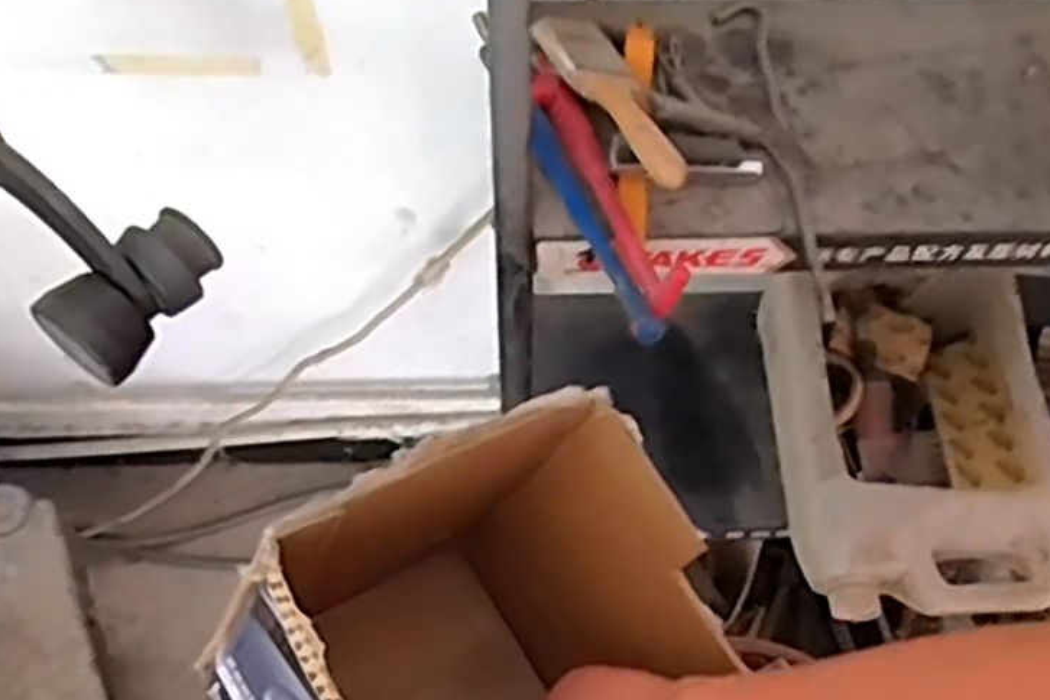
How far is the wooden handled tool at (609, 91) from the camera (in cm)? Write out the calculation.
Opposite edges: (547, 15), (683, 185)
True size across the view ≈ 13.9 cm
Apparent size = √((683 - 547)² + (185 - 15)²) = 218 px
Focal length ≈ 1050 px
Depth = focal length · true size / apparent size = 1050 · 13.9 / 218 = 66.9 cm
